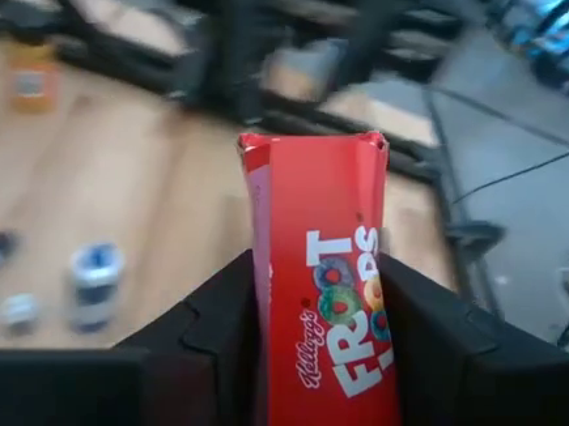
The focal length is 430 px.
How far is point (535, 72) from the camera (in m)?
3.914
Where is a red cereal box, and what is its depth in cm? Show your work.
Location: (315, 175)
Opposite edges: (255, 282), (377, 276)
Size in pixels = √((377 − 255)² + (282 − 276)²) = 122 px
Physical size ≈ 2.3 cm
Distance from the camera = focal length × physical size / size in pixels = 430 × 2.3 / 122 = 8.1 cm
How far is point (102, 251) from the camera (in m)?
0.300
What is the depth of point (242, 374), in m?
0.078
